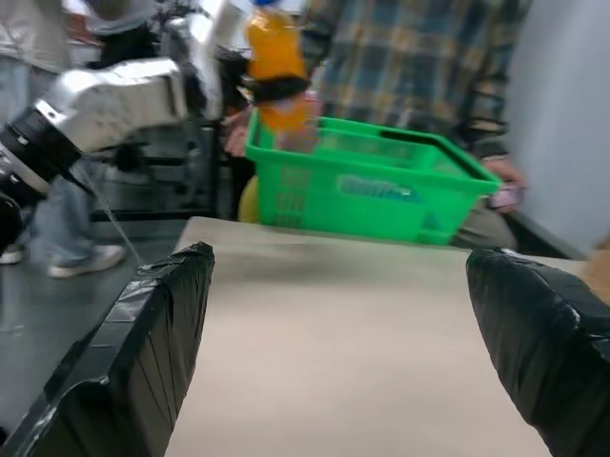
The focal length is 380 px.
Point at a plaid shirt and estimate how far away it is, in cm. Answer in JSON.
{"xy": [411, 56], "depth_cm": 86.4}
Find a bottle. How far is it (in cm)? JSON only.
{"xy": [276, 70], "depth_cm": 36.8}
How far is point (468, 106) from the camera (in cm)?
95.1
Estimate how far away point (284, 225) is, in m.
0.60
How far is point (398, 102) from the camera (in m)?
0.91
